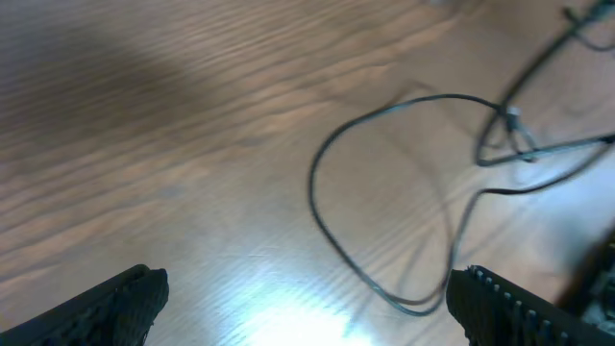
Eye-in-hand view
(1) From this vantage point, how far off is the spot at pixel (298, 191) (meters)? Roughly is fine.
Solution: 0.30 meters.
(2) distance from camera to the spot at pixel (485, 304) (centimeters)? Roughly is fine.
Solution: 8 centimeters.
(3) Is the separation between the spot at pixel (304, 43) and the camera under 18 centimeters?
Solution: No.
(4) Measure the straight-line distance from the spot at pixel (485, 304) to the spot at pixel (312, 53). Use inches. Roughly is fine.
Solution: 12 inches.
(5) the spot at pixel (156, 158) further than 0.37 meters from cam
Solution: No.
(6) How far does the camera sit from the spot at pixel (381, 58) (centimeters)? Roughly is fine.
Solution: 36 centimeters.
